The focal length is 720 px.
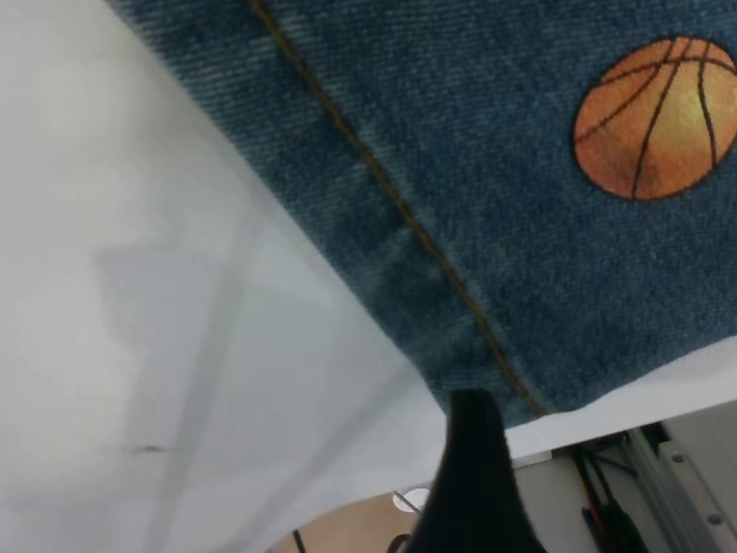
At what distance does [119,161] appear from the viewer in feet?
0.40

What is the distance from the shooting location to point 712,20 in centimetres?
11.5

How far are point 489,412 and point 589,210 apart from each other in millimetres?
43

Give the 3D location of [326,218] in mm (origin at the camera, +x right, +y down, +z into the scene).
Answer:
(-7, -10, 124)

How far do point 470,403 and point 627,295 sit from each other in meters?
0.04

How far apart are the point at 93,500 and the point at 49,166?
0.271ft

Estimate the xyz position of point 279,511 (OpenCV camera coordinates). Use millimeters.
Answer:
(-21, 57, 175)

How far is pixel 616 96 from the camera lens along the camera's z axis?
0.12m

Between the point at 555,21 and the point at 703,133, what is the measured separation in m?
0.04

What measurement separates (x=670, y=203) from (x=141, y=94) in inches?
3.72

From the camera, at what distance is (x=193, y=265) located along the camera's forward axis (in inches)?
5.26

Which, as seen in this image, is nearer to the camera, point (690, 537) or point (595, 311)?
point (595, 311)

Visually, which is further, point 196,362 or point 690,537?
point 690,537

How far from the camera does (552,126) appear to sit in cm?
12.1

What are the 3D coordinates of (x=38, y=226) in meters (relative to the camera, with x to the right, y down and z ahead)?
(-0.057, -0.009, 0.125)

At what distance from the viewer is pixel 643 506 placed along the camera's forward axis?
0.60 meters

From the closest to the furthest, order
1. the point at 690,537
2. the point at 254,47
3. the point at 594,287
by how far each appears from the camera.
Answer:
the point at 254,47, the point at 594,287, the point at 690,537

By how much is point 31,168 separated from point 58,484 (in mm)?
76

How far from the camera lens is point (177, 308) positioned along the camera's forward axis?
0.454 ft

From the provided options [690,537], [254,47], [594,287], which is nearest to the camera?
[254,47]

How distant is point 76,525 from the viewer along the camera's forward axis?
0.17m

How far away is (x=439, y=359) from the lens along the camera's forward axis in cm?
14.2

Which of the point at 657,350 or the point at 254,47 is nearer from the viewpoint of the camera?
the point at 254,47
